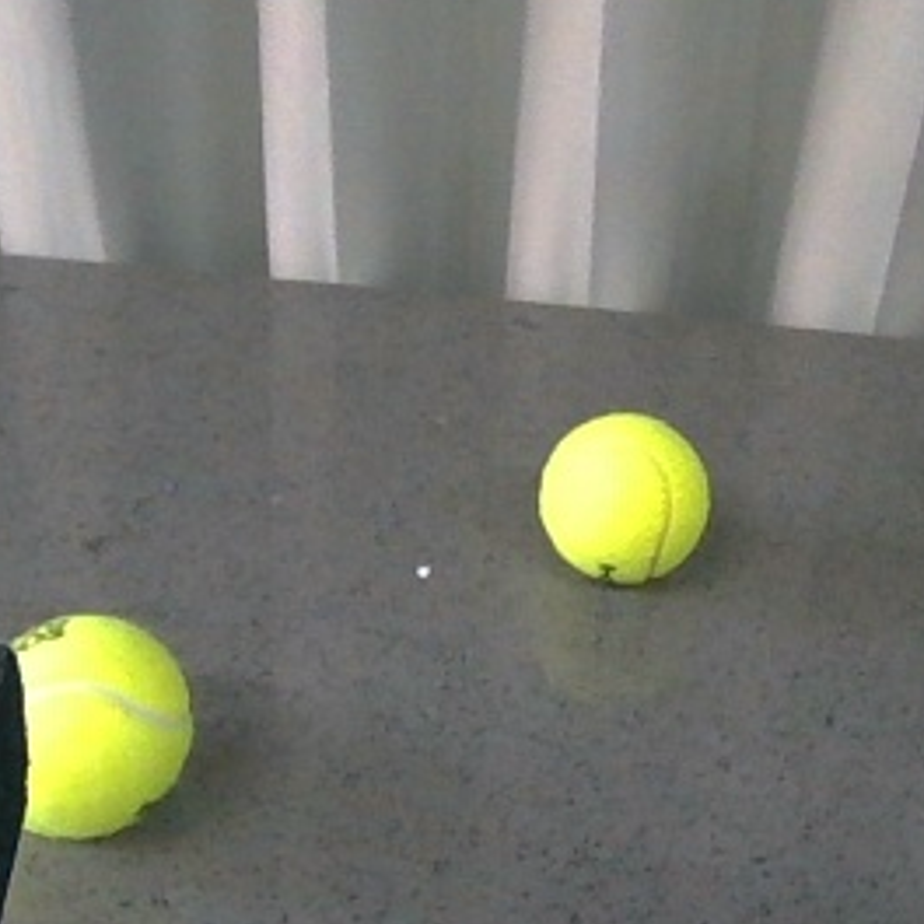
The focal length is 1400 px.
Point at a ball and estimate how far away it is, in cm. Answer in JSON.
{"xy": [624, 481], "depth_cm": 52.8}
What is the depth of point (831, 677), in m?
0.518
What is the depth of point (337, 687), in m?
0.498
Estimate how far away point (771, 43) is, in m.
0.687
